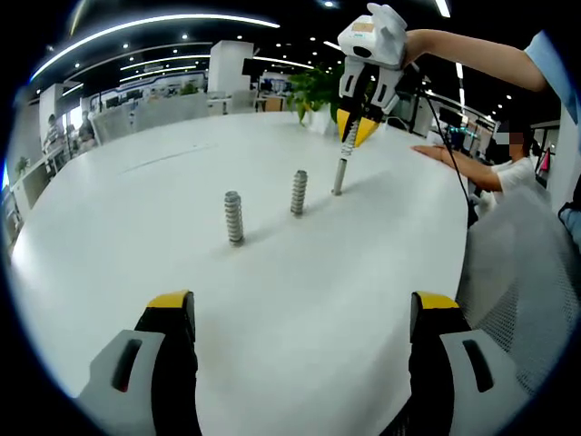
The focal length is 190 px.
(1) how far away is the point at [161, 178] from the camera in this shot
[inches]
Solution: Roughly 11.8 inches from the viewpoint.
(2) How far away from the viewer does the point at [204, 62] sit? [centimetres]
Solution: Its depth is about 379.1 centimetres.
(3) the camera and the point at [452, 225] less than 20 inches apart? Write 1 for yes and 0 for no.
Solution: 1
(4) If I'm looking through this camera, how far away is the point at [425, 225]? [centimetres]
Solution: Its depth is about 26.4 centimetres.
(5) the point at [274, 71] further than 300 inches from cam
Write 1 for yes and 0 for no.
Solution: 0
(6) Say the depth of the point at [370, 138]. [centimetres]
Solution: Estimated at 78.1 centimetres.
